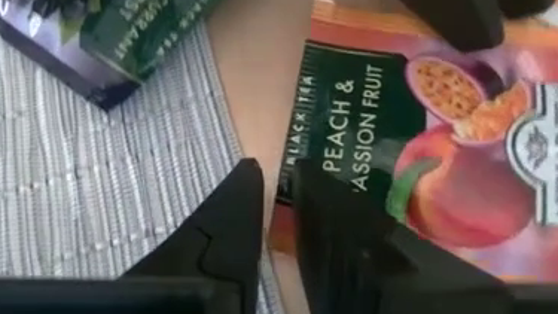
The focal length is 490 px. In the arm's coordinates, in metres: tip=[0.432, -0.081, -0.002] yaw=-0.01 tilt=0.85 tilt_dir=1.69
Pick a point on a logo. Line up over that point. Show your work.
Logo: at (552, 137)
Going straight down, the gripper lands at: (274, 203)
Error right in the picture ≈ 0.065 m
Error up in the picture ≈ 0.014 m
Picture right, in the arm's axes = (cos(yaw), sin(yaw)) = (cos(-0.01), sin(-0.01)) = (1.000, -0.010)
Picture up, in the arm's axes = (-sin(yaw), cos(yaw)) = (0.010, 1.000)
Move = error right × picture right + error up × picture up = 0.065 × (1.000, -0.010) + 0.014 × (0.010, 1.000) = (0.065, 0.013) m
Goal = tip + move = (0.432, -0.081) + (0.065, 0.013) = (0.497, -0.068) m
Length of the move = √(0.065² + 0.013²) = 0.066 m
Lined up to begin with (within 0.02 m)? 0.066 ≥ 0.02, so no
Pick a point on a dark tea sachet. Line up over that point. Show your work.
Dark tea sachet: at (100, 30)
Going straight down, the gripper lands at: (274, 203)
Error right in the picture ≈ -0.045 m
Error up in the picture ≈ 0.049 m
Picture right, in the arm's axes = (cos(yaw), sin(yaw)) = (cos(-0.01), sin(-0.01)) = (1.000, -0.010)
Picture up, in the arm's axes = (-sin(yaw), cos(yaw)) = (0.010, 1.000)
Move = error right × picture right + error up × picture up = -0.045 × (1.000, -0.010) + 0.049 × (0.010, 1.000) = (-0.045, 0.049) m
Goal = tip + move = (0.432, -0.081) + (-0.045, 0.049) = (0.387, -0.032) m
Length of the move = √((-0.045)² + 0.049²) = 0.067 m
Lined up to begin with (within 0.02 m)? 0.067 ≥ 0.02, so no
